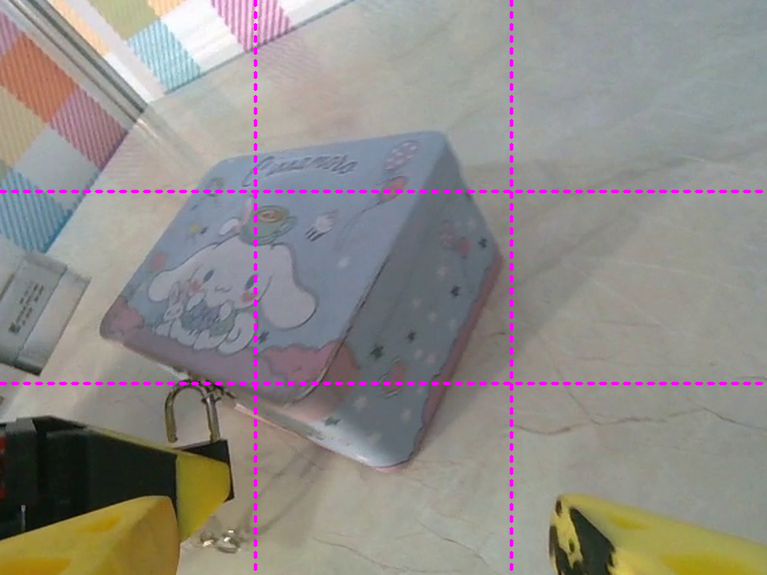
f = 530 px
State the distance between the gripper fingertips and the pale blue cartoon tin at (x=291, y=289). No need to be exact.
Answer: Roughly 13 centimeters
